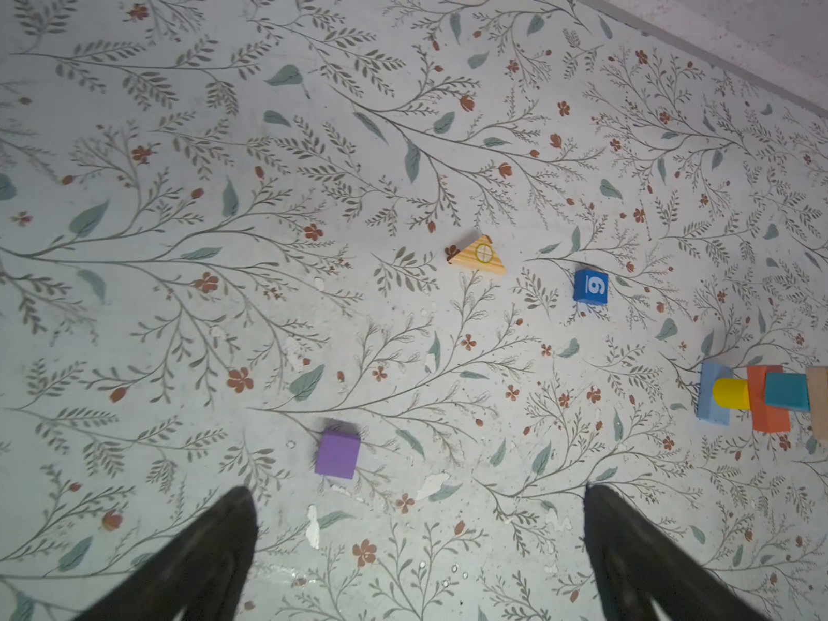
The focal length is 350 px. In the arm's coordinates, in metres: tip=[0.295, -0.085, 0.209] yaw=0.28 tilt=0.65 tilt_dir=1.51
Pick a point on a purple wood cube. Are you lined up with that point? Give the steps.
Purple wood cube: pixel (338, 454)
Spot straight below the gripper: (359, 407)
Gap right in the image: about -0.017 m
Gap up in the image: about -0.030 m
Image right, in the arm's axes = (cos(yaw), sin(yaw)) = (cos(0.28), sin(0.28)) = (0.961, 0.276)
Image up, in the arm's axes = (-sin(yaw), cos(yaw)) = (-0.276, 0.961)
Move = gap right * image right + gap up * image up = -0.017 * (0.961, 0.276) + (-0.030) * (-0.276, 0.961) = (-0.008, -0.034) m
New position = tip + move = (0.295, -0.085) + (-0.008, -0.034) = (0.287, -0.119) m
Distance to move = sqrt((-0.008)^2 + (-0.034)^2) = 0.035 m
Lined up (within 0.02 m)? 0.035 >= 0.02, so no
